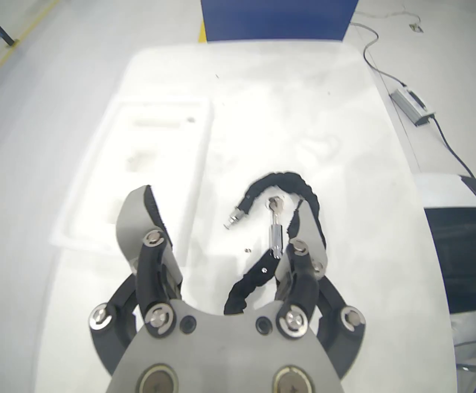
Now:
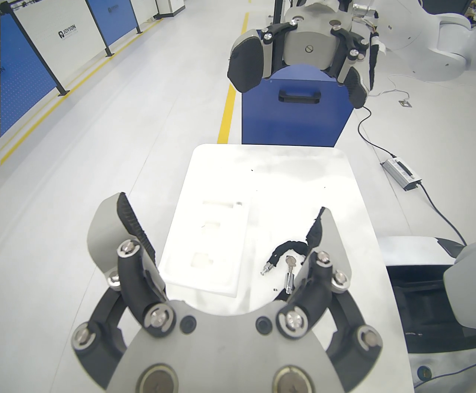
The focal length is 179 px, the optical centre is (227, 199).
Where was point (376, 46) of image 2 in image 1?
out of view
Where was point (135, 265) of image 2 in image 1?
on the gripper
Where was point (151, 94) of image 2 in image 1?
[108, 27]
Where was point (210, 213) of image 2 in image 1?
[145, 139]
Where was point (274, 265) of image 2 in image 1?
[246, 212]
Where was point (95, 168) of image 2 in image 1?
[48, 123]
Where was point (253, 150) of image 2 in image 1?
[220, 49]
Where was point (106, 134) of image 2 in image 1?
[59, 81]
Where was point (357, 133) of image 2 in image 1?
[363, 58]
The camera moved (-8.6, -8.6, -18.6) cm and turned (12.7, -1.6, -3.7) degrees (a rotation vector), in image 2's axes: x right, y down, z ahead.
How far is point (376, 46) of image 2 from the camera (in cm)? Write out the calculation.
Match in image 1: out of view, so can't triangulate
Estimated depth ≈ 18.3 cm
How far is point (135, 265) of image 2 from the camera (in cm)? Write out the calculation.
Match in image 1: it moves with the camera, so can't triangulate
Estimated depth ≈ 7.6 cm
